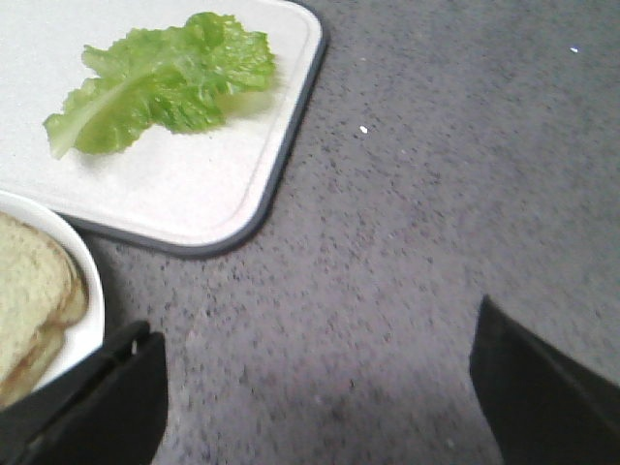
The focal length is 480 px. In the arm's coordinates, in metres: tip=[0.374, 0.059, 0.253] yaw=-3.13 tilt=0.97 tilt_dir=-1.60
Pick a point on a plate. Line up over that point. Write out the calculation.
Plate: at (84, 336)
Going straight down, the gripper lands at: (304, 453)
Offset right in the picture ≈ -0.108 m
Offset up in the picture ≈ 0.050 m
Picture right, in the arm's axes = (cos(yaw), sin(yaw)) = (cos(-3.13), sin(-3.13)) = (-1.000, -0.012)
Picture up, in the arm's axes = (-sin(yaw), cos(yaw)) = (0.012, -1.000)
Move = offset right * picture right + offset up * picture up = -0.108 * (-1.000, -0.012) + 0.050 * (0.012, -1.000) = (0.109, -0.049) m
Target = tip + move = (0.374, 0.059) + (0.109, -0.049) = (0.483, 0.010) m
Distance to move = sqrt(0.109^2 + (-0.049)^2) = 0.120 m
Lined up already (within 0.02 m)? 0.120 >= 0.02, so no
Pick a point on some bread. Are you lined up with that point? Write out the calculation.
Bread: at (44, 299)
Going straight down, the gripper lands at: (304, 453)
Offset right in the picture ≈ -0.125 m
Offset up in the picture ≈ 0.062 m
Picture right, in the arm's axes = (cos(yaw), sin(yaw)) = (cos(-3.13), sin(-3.13)) = (-1.000, -0.012)
Picture up, in the arm's axes = (-sin(yaw), cos(yaw)) = (0.012, -1.000)
Move = offset right * picture right + offset up * picture up = -0.125 * (-1.000, -0.012) + 0.062 * (0.012, -1.000) = (0.126, -0.060) m
Target = tip + move = (0.374, 0.059) + (0.126, -0.060) = (0.500, -0.001) m
Distance to move = sqrt(0.126^2 + (-0.060)^2) = 0.140 m
Lined up (within 0.02 m)? 0.140 >= 0.02, so no
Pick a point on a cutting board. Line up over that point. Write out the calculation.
Cutting board: at (179, 193)
Going straight down, the gripper lands at: (304, 453)
Offset right in the picture ≈ -0.075 m
Offset up in the picture ≈ 0.142 m
Picture right, in the arm's axes = (cos(yaw), sin(yaw)) = (cos(-3.13), sin(-3.13)) = (-1.000, -0.012)
Picture up, in the arm's axes = (-sin(yaw), cos(yaw)) = (0.012, -1.000)
Move = offset right * picture right + offset up * picture up = -0.075 * (-1.000, -0.012) + 0.142 * (0.012, -1.000) = (0.077, -0.141) m
Target = tip + move = (0.374, 0.059) + (0.077, -0.141) = (0.451, -0.082) m
Distance to move = sqrt(0.077^2 + (-0.141)^2) = 0.161 m
Lined up already (within 0.02 m)? 0.161 >= 0.02, so no
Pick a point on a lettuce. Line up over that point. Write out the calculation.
Lettuce: at (160, 77)
Going straight down, the gripper lands at: (304, 453)
Offset right in the picture ≈ -0.095 m
Offset up in the picture ≈ 0.223 m
Picture right, in the arm's axes = (cos(yaw), sin(yaw)) = (cos(-3.13), sin(-3.13)) = (-1.000, -0.012)
Picture up, in the arm's axes = (-sin(yaw), cos(yaw)) = (0.012, -1.000)
Move = offset right * picture right + offset up * picture up = -0.095 * (-1.000, -0.012) + 0.223 * (0.012, -1.000) = (0.098, -0.222) m
Target = tip + move = (0.374, 0.059) + (0.098, -0.222) = (0.472, -0.163) m
Distance to move = sqrt(0.098^2 + (-0.222)^2) = 0.243 m
Lined up already (within 0.02 m)? 0.243 >= 0.02, so no
